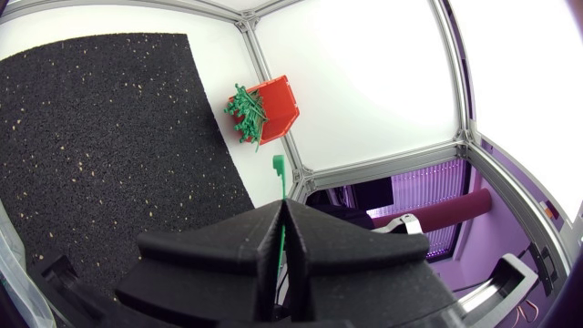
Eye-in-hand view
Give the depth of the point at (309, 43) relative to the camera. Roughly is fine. roughly 69 centimeters
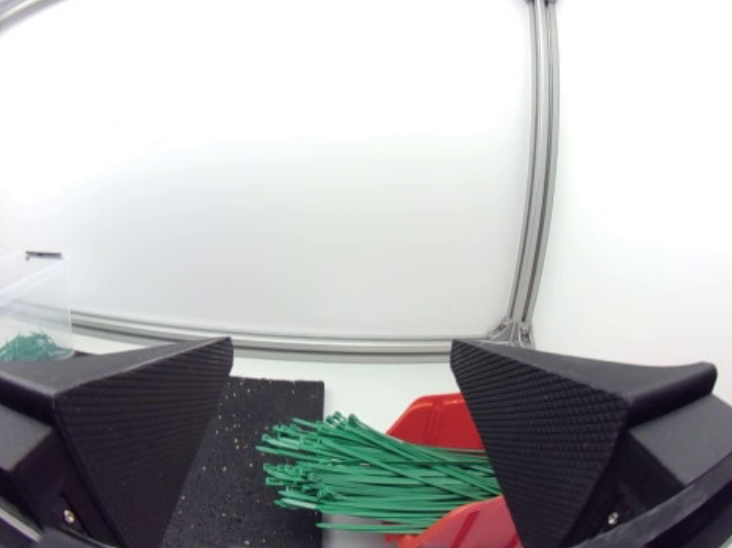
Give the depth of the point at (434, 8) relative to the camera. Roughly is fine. roughly 49 centimeters
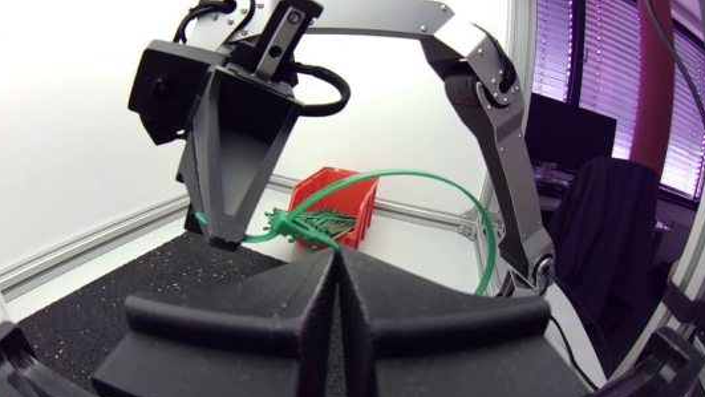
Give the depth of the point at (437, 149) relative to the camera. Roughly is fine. roughly 78 centimeters
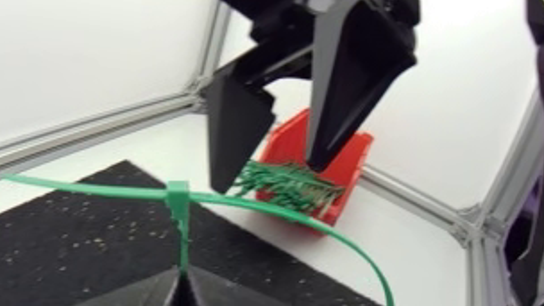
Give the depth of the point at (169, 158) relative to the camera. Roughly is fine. roughly 70 centimeters
